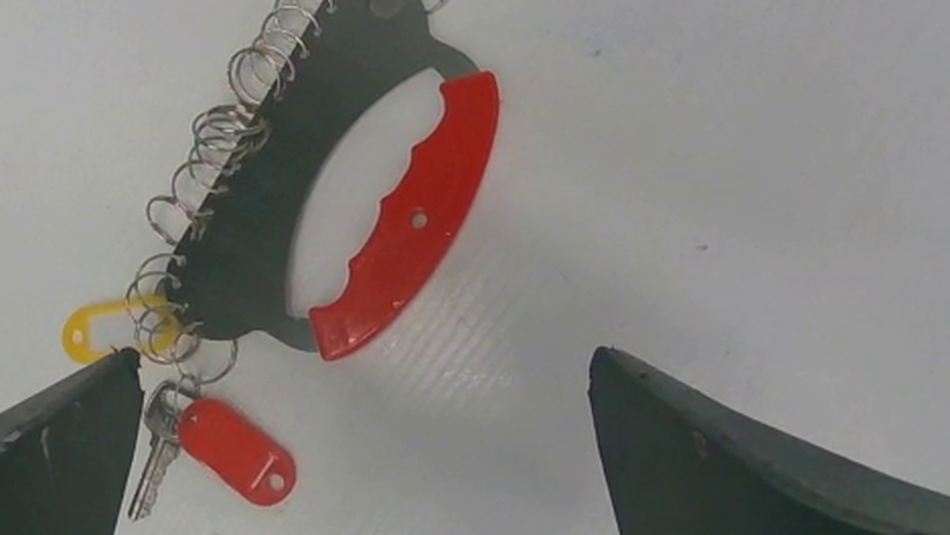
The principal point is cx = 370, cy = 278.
Where is the red curved clip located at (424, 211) located with respect to the camera? Answer as x, y, z in centimeters, with axes x right, y down, z forward.
=> (1.9, -2.4, 28.3)
